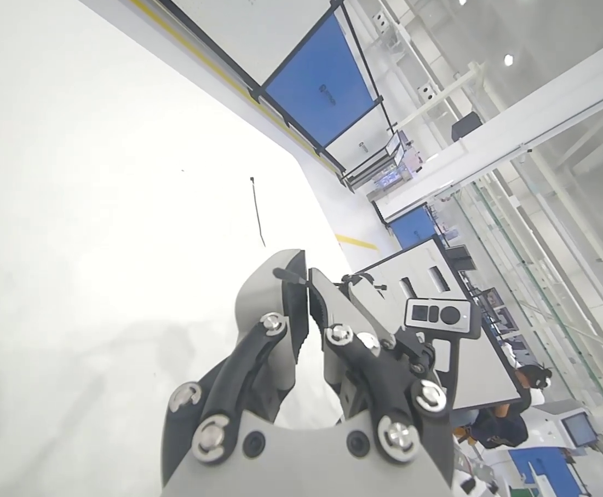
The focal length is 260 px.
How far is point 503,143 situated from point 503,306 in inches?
103.73

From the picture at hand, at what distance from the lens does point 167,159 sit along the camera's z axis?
0.303 m

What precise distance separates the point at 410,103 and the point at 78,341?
5.585m

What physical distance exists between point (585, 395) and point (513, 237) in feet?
8.757

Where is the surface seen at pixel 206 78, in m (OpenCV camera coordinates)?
(-0.619, -1.100, 1.705)

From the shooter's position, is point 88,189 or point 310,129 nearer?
point 88,189

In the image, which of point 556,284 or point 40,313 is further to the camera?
point 556,284

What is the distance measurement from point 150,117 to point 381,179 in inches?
170.38

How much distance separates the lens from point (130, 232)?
0.719 ft

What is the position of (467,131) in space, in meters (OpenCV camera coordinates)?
(2.458, -1.733, 3.731)

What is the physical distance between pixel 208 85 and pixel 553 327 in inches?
220.70

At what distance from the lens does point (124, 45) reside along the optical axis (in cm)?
33.6

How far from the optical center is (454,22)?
4.313 meters

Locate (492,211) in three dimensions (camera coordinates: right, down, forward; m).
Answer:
(3.382, -0.651, 4.338)

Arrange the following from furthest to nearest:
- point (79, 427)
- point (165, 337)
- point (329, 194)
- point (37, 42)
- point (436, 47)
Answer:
1. point (436, 47)
2. point (329, 194)
3. point (37, 42)
4. point (165, 337)
5. point (79, 427)

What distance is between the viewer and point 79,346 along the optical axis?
0.151 metres

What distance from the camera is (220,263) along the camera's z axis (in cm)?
28.6

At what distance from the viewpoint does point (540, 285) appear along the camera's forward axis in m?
3.889

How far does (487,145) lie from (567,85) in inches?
34.03

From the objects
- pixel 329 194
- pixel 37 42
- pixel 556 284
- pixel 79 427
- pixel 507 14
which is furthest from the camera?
pixel 556 284

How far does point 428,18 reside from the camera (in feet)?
14.698

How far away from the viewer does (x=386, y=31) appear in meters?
4.673
